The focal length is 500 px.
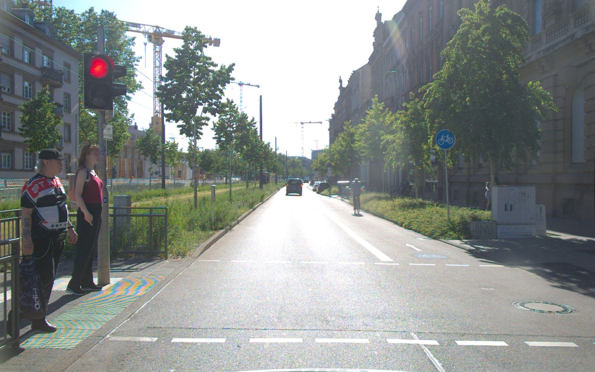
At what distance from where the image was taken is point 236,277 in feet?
26.1

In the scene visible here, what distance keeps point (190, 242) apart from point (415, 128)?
1764 centimetres

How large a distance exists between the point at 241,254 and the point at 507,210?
8387mm

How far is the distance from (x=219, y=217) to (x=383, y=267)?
7526 millimetres

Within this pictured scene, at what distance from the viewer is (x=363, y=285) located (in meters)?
7.58

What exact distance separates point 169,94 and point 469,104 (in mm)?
9329

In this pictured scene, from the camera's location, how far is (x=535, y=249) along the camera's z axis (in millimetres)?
11614

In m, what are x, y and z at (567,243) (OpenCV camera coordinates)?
(6.58, 1.43, 12.41)

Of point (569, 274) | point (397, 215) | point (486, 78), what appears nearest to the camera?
point (569, 274)

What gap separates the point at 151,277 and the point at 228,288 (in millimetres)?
1306

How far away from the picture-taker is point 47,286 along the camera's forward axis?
489 cm

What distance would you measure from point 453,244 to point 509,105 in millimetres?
4868

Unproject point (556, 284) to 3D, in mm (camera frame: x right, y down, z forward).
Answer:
(4028, 1538, 7946)

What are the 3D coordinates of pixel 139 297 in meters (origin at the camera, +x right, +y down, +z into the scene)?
(-2.13, 1.44, 6.57)

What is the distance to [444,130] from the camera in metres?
15.5

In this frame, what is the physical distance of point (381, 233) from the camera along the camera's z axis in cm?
1572

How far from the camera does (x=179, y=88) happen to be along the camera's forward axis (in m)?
15.8

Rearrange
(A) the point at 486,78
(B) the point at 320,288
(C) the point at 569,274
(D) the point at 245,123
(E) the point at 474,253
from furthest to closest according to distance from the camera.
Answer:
(D) the point at 245,123 > (A) the point at 486,78 > (E) the point at 474,253 > (C) the point at 569,274 > (B) the point at 320,288

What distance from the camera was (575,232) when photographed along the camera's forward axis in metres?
15.0

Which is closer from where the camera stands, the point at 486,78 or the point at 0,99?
the point at 486,78

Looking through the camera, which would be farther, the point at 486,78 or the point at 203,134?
the point at 203,134

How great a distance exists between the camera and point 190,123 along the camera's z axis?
657 inches

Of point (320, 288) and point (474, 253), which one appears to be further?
point (474, 253)
